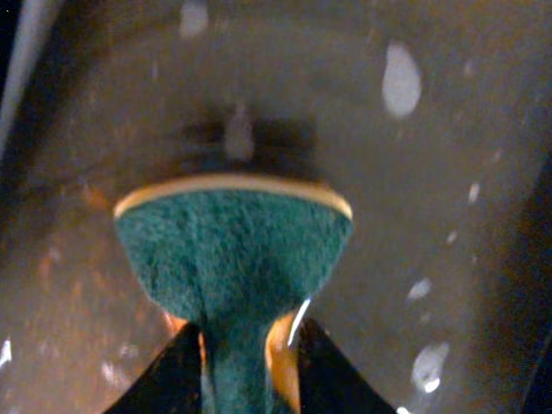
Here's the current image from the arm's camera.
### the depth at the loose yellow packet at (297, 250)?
This photo doesn't show any loose yellow packet.

### Please compare point (41, 317) and the sponge at (231, 246) and say which is nearer to the camera.
The sponge at (231, 246), by the look of it.

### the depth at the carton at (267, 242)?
I can't answer that: there isn't a carton in the photo.

### distance from camera to point (319, 59)?
Close to 11.0cm.

